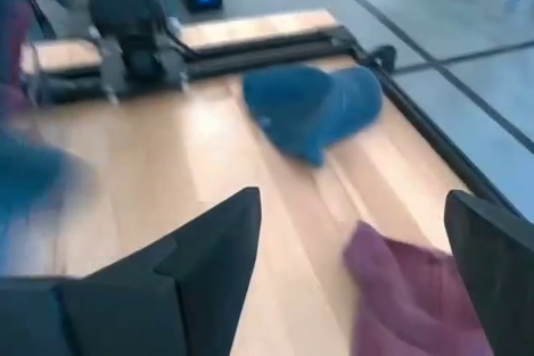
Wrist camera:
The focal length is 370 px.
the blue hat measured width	0.196 m
